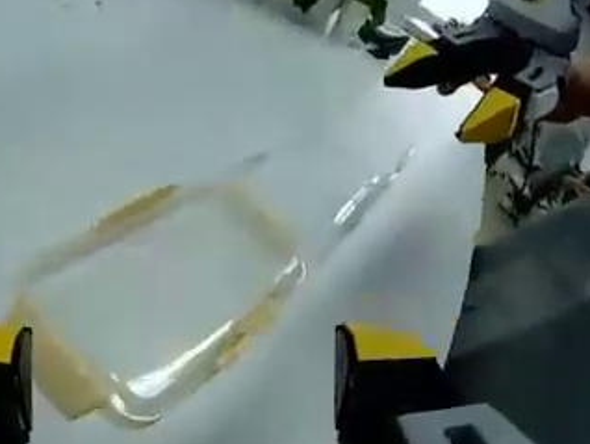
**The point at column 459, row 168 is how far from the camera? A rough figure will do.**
677 millimeters

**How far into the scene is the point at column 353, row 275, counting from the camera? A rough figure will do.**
325 millimeters

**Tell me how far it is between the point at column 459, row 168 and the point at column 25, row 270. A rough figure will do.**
683 millimeters

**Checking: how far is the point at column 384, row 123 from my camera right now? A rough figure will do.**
627 millimeters

